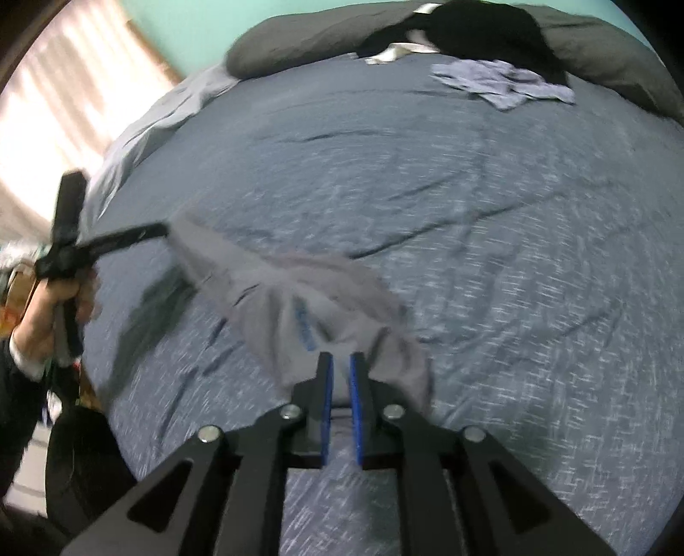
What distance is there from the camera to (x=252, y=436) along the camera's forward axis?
2.62 inches

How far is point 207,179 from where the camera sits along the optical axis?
1.353 ft

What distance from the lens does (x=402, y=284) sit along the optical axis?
0.22 meters

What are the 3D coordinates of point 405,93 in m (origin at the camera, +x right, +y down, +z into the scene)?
(0.121, -0.372, 0.370)

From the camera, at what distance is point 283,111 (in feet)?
1.53

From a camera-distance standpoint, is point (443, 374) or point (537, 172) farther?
point (537, 172)

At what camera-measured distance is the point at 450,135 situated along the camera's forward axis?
28.1 centimetres

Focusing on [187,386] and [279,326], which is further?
[187,386]

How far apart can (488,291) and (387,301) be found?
3.35 inches

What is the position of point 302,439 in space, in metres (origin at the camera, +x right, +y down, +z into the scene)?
(-0.011, 0.043, 0.070)

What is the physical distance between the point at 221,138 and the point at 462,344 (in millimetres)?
655

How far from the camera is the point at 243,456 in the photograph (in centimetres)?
6.1

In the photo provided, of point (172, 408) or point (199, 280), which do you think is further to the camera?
point (199, 280)

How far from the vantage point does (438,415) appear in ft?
0.52

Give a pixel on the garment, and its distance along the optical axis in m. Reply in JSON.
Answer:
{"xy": [299, 300], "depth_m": 0.202}

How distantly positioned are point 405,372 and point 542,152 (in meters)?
0.33

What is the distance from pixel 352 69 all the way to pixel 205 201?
0.54 meters

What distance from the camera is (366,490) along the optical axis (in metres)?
0.14
